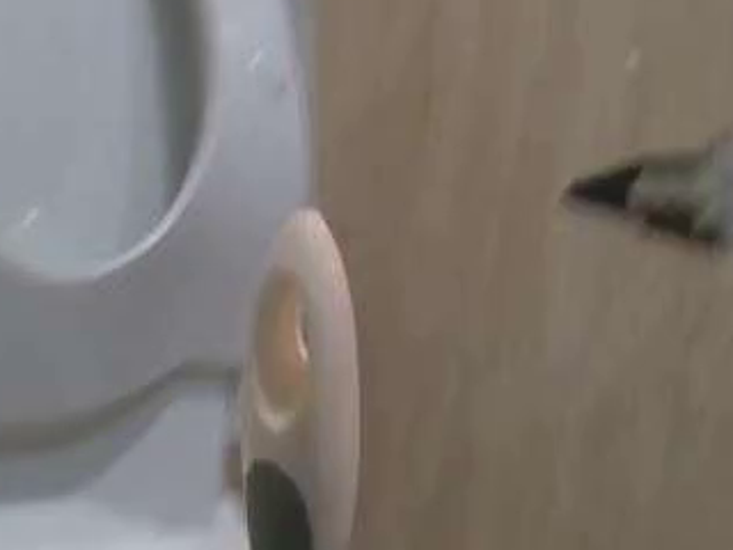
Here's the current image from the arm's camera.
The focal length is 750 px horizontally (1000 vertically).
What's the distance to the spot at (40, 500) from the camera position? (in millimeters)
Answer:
421 millimeters.
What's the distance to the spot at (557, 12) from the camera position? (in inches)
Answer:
29.8 inches.
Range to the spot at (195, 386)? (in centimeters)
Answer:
48.9 centimeters.
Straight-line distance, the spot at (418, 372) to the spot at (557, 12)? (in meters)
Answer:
0.295 meters.
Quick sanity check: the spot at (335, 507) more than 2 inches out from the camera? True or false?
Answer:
True.
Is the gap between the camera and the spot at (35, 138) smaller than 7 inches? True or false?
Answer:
False.
